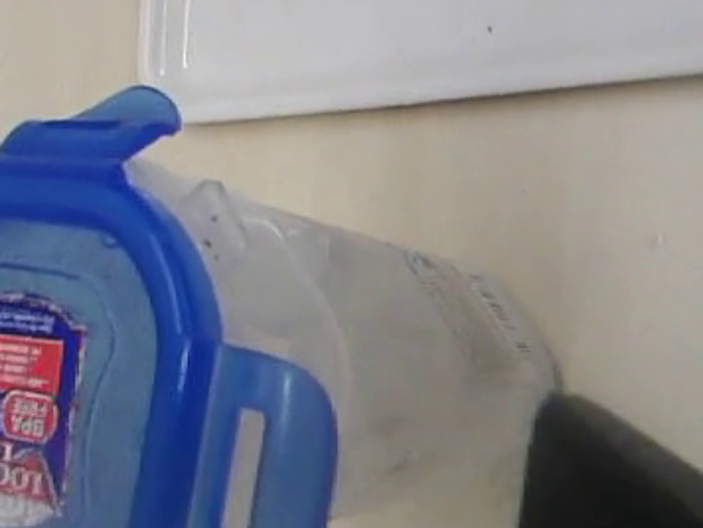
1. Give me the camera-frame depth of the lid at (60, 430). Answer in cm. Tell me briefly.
Looks like 14.9 cm.
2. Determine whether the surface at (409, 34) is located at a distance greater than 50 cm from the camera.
no
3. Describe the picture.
A clear plastic container with a blue clip-on lid lies on a pale surface near a white tray-like object, with a dark gripper part at the lower right.
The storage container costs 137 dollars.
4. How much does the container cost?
137 dollars
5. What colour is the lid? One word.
Blue
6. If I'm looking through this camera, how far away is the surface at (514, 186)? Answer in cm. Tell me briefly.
Looks like 30.3 cm.
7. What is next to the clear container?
A white tray-like object is next to the clear container.
